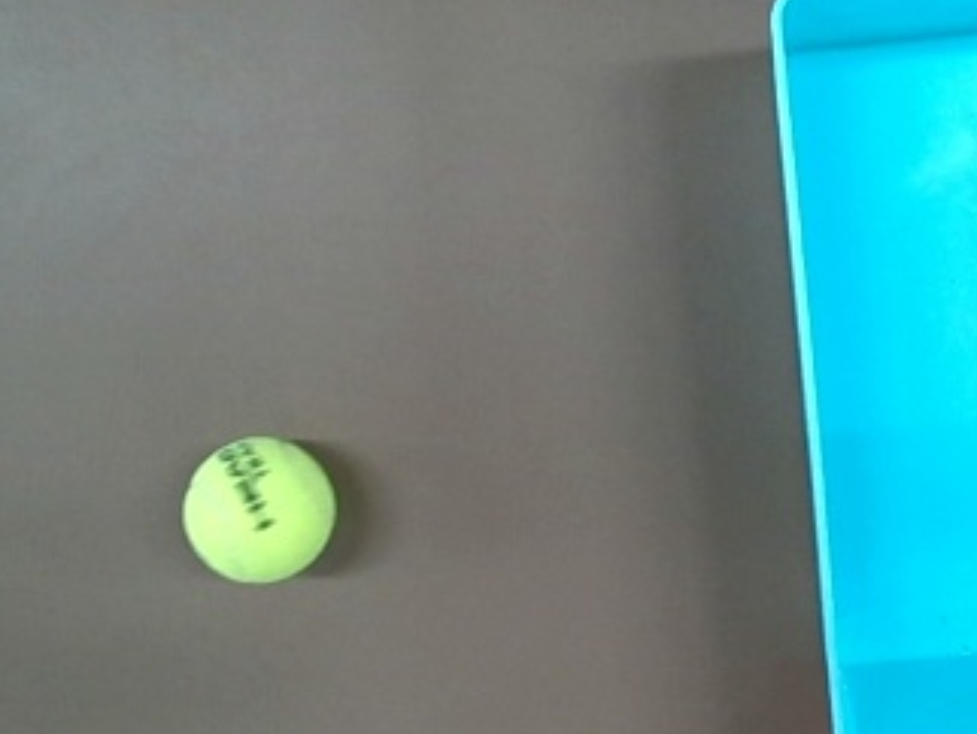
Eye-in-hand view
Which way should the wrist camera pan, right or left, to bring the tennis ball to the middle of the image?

left

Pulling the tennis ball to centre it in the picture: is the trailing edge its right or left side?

left

